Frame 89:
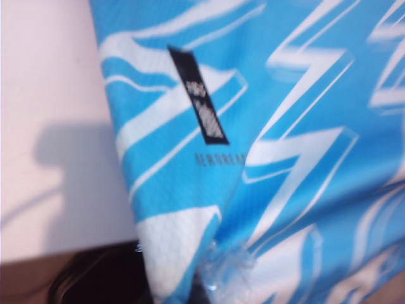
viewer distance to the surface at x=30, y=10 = 6.5 inches
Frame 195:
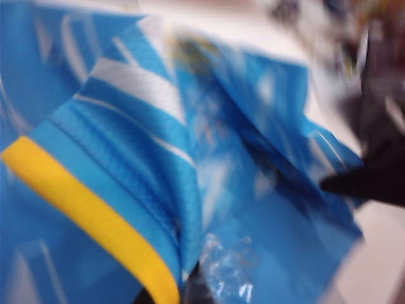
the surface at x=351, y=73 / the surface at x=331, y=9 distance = 7.0 inches
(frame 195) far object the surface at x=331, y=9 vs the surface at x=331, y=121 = The surface at x=331, y=9
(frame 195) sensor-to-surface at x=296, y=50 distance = 26.4 inches
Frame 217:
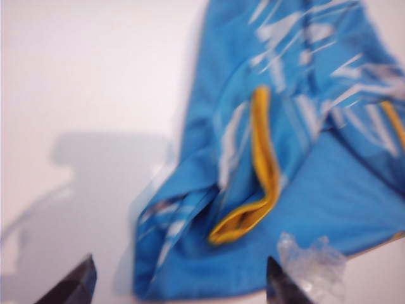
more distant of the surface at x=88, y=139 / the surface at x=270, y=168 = The surface at x=270, y=168
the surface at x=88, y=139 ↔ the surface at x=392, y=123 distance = 13.3 inches
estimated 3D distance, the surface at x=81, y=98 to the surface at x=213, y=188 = 5.0 inches
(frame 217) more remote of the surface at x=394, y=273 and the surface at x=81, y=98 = The surface at x=394, y=273
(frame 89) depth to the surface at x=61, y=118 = 6.6 inches
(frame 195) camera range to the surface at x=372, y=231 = 18.6 inches
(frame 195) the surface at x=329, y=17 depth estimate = 29.6 inches
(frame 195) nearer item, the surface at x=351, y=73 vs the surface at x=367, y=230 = The surface at x=367, y=230
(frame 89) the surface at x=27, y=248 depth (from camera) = 6.1 inches
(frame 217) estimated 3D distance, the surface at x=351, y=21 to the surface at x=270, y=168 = 10.0 inches
